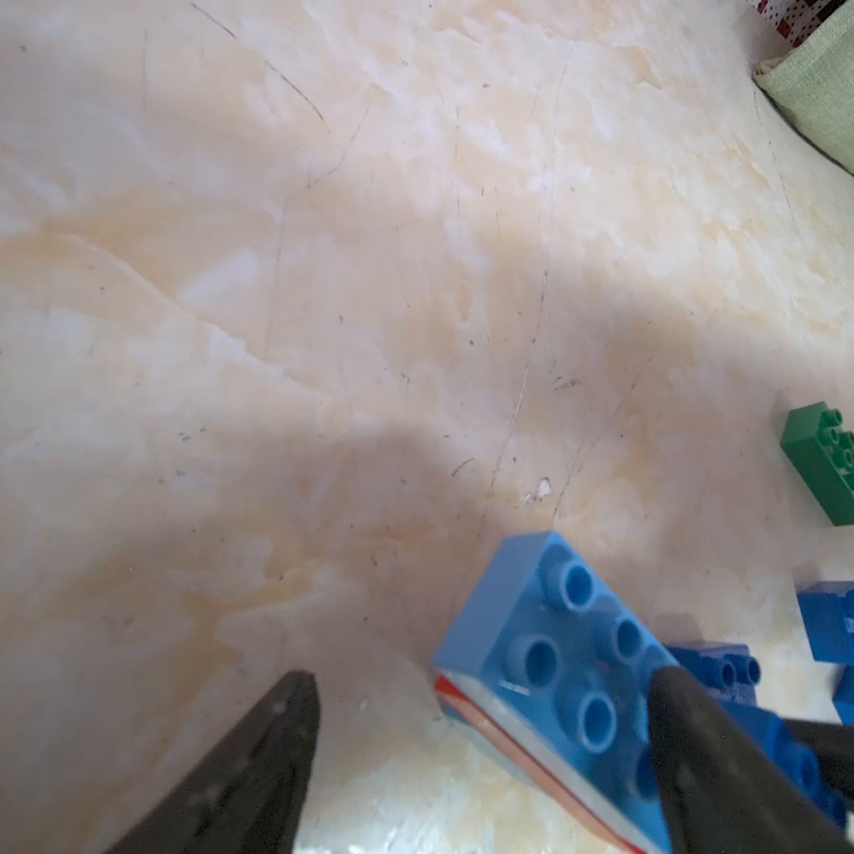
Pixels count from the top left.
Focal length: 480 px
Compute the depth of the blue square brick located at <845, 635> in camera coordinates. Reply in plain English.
0.231 m from the camera.
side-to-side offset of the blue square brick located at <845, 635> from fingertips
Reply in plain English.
Just about 0.176 m right.
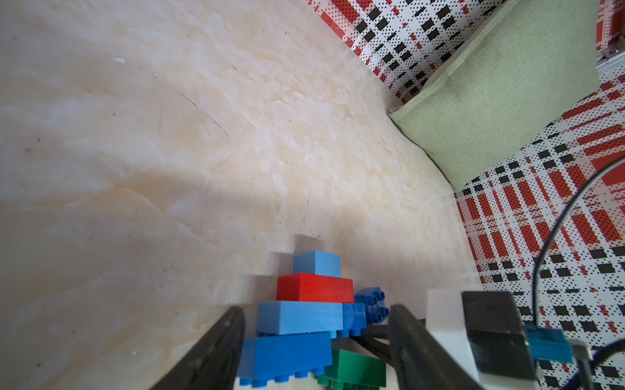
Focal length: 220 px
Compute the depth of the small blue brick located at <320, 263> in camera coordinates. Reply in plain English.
0.189 m from the camera.
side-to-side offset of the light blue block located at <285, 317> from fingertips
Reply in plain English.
Just about 0.021 m left.
